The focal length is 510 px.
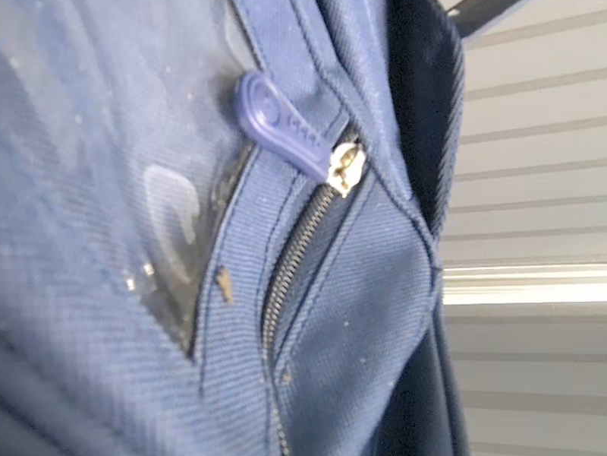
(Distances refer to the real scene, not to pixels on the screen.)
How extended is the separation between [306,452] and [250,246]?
45 millimetres

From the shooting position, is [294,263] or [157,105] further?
[294,263]

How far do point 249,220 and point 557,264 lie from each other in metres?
0.76

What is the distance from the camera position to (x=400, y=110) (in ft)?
0.63

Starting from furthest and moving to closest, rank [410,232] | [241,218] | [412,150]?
[412,150]
[410,232]
[241,218]

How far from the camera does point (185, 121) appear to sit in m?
0.10

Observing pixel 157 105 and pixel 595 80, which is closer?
pixel 157 105

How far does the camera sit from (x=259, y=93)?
0.11m

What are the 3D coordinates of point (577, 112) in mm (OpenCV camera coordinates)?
(275, -104, 593)

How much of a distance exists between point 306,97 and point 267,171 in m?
0.02

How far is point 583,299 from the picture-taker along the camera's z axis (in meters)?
0.76

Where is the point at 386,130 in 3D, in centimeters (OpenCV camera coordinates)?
(2.3, -2.5, 16.0)

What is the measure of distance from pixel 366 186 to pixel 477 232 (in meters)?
0.65

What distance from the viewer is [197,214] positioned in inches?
3.83

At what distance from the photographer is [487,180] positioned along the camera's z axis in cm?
67.7

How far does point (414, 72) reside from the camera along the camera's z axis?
188 millimetres

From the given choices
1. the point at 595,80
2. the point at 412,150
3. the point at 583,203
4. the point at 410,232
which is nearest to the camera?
the point at 410,232

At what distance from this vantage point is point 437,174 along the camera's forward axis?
7.25 inches

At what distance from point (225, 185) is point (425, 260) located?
0.08 meters

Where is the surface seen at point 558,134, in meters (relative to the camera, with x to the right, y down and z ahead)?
(0.269, -0.088, 0.614)

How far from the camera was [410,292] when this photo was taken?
15.1cm

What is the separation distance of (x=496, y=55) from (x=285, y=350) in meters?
0.51
